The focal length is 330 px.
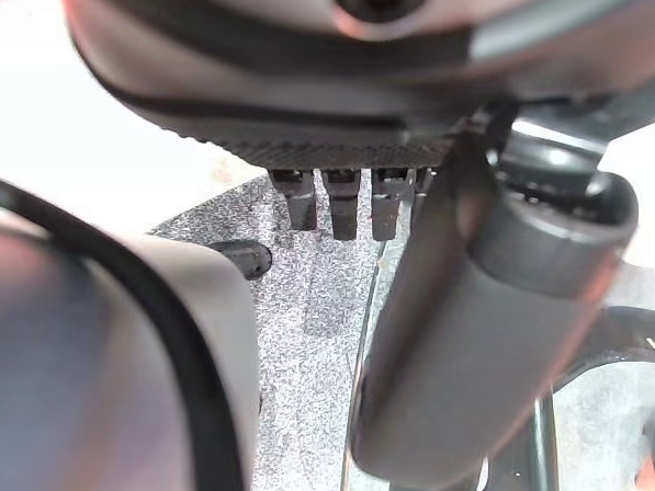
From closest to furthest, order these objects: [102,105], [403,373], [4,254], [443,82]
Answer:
[443,82], [403,373], [4,254], [102,105]

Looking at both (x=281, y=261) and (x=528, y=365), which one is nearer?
(x=528, y=365)

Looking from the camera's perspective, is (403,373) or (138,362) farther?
(138,362)

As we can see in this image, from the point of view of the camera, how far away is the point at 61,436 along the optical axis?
0.291 feet

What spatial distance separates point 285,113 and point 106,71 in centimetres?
3.0

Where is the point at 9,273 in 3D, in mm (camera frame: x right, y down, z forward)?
(-95, 8, 106)

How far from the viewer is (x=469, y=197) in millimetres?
60

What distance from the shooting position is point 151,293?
13.9 centimetres

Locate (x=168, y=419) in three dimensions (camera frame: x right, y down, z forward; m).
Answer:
(-0.056, 0.062, 0.122)

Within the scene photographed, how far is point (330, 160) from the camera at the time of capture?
81 mm

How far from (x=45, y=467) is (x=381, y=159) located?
0.363 feet

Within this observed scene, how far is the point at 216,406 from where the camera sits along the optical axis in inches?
5.52

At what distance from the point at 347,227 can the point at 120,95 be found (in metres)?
0.115

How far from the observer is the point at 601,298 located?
0.059 metres

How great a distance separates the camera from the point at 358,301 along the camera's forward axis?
695 mm

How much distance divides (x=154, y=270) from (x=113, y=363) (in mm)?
44

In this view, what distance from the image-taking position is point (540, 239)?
0.169 feet

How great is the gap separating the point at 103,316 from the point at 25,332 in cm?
2.3

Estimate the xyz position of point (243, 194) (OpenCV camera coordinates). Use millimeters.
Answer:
(-156, -95, 640)

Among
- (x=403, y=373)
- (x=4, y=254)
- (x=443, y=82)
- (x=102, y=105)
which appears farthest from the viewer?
(x=102, y=105)

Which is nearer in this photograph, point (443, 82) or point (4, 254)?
point (443, 82)

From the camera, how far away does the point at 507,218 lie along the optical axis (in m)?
0.053

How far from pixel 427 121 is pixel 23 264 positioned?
0.129 meters
